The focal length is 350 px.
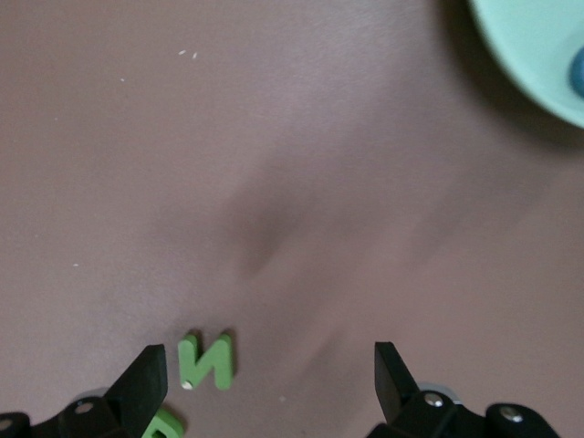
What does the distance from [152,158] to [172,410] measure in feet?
0.513

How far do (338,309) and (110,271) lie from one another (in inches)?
5.35

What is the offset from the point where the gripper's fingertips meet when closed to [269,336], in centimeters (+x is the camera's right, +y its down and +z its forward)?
(-0.4, 1.0, 5.0)

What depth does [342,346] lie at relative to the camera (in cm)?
21.5

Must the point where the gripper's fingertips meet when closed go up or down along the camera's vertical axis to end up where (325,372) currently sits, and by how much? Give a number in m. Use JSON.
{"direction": "down", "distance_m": 0.034}

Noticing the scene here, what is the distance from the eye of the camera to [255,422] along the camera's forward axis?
22.2cm

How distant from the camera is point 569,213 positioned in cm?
20.3

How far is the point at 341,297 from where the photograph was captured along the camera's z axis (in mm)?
210

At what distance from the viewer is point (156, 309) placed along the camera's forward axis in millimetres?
210

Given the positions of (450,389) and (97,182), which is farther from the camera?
(450,389)

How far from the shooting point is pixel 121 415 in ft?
0.364

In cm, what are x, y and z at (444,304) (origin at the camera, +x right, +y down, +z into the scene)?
(9.0, 5.0, 21.1)

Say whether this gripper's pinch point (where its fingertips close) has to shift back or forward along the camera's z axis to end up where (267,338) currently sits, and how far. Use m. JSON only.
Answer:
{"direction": "forward", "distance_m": 0.050}

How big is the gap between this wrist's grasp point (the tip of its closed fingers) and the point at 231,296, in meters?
0.055

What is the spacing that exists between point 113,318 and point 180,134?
0.382 ft

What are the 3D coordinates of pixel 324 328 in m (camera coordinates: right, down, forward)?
(0.018, 0.065, 0.213)

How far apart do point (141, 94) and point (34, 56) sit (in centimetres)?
6.0

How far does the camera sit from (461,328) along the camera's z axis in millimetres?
214

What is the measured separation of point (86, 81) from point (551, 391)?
33.1cm

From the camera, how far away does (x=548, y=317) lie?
213mm

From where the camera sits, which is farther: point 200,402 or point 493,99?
point 200,402

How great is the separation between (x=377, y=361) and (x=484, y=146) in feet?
0.439

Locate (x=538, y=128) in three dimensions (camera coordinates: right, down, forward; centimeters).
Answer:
(13.6, -5.1, 19.4)

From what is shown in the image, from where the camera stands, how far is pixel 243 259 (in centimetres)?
20.6
